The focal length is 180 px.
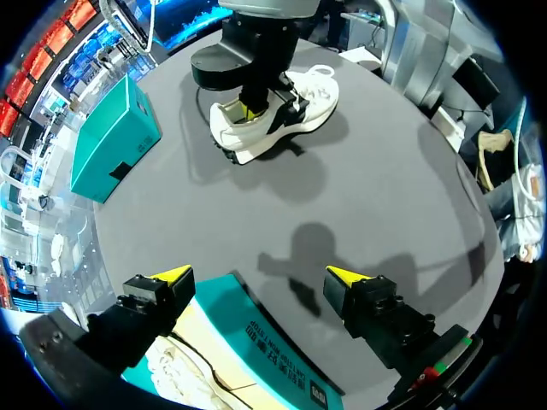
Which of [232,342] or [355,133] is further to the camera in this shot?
[355,133]

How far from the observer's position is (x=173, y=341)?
0.237 m

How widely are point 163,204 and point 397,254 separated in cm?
48.0

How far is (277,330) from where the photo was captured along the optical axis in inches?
10.03

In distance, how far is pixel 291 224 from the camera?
301 mm

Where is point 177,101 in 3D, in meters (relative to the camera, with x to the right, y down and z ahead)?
(-0.285, -0.325, 0.449)

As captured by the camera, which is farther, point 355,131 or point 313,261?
point 355,131

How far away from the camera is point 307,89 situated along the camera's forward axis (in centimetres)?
28.6

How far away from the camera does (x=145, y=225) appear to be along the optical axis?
348 millimetres

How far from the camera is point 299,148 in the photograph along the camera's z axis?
336 millimetres

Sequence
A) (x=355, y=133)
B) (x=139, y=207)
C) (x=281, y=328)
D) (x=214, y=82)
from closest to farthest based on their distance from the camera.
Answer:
(x=214, y=82) < (x=281, y=328) < (x=355, y=133) < (x=139, y=207)

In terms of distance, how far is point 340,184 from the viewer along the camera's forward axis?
30.5 cm

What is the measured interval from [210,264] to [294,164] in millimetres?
239

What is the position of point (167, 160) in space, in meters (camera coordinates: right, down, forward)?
(-0.244, -0.108, 0.384)

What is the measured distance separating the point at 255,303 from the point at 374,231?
9.44 inches

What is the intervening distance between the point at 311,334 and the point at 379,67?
118.1cm

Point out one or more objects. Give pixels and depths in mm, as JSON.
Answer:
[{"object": "shoe", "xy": [278, 110], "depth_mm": 257}]

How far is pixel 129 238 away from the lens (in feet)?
1.140
